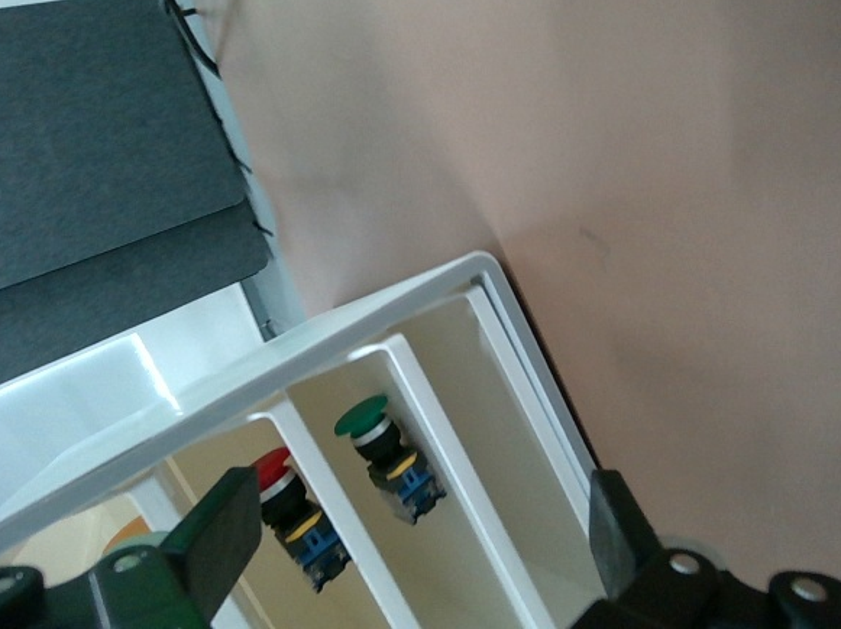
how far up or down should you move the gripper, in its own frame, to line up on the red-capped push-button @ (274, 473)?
5.6cm down

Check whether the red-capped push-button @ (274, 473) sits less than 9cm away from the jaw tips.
no

